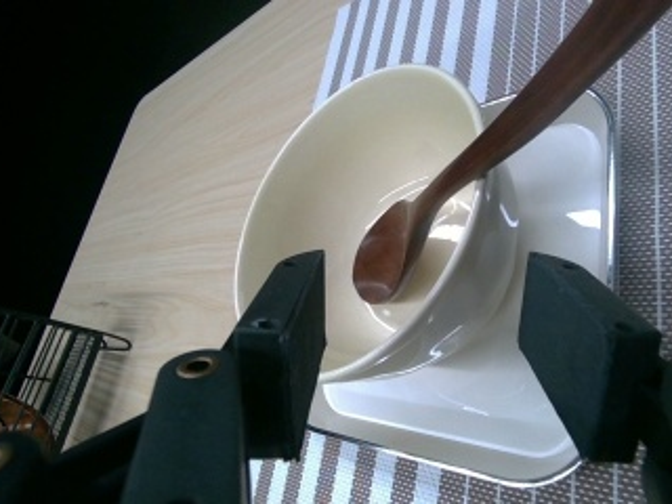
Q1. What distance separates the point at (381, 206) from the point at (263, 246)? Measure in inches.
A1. 2.3 inches

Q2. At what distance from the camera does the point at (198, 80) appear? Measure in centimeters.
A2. 58.5 centimeters

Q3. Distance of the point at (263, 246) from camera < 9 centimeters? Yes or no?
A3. no

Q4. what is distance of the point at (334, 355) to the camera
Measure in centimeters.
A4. 18.3 centimeters

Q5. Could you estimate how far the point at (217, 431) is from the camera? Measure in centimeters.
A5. 5.7 centimeters

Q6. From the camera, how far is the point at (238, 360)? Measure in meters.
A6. 0.074 meters

